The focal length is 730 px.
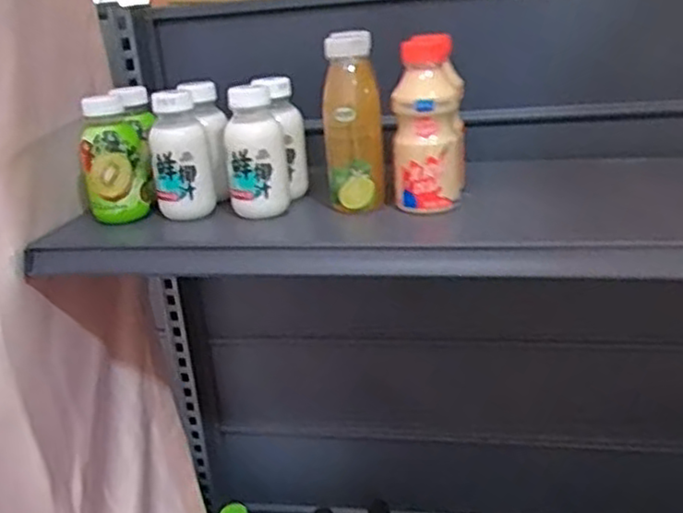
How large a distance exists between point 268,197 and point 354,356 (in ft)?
1.430

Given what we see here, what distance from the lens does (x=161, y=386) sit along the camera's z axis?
97.3 centimetres

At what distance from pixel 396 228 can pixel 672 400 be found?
56.1 cm

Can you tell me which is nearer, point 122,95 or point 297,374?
point 122,95

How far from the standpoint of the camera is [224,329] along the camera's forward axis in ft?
3.523

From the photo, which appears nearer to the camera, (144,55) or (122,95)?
(122,95)

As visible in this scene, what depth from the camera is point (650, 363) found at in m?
1.054

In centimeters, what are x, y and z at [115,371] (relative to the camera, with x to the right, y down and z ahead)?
(-27.3, 13.9, 88.4)

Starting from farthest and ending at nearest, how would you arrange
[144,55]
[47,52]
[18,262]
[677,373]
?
[677,373], [144,55], [47,52], [18,262]

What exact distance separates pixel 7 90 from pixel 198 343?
18.78 inches

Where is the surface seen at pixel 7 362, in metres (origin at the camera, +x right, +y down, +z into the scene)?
(-0.322, 0.102, 0.707)

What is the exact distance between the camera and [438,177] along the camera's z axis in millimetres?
702

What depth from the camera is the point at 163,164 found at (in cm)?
73.3

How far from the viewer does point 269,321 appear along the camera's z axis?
1.071 metres

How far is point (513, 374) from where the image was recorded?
3.499 ft

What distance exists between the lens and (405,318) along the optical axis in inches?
42.12

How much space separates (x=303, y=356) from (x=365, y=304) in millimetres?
126

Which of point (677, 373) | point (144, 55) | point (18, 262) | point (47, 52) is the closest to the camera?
point (18, 262)

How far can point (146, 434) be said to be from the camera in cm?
94.7

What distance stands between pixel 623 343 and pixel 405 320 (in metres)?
0.311

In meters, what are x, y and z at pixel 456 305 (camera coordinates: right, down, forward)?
(0.165, 0.071, 1.054)

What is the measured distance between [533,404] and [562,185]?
1.196ft
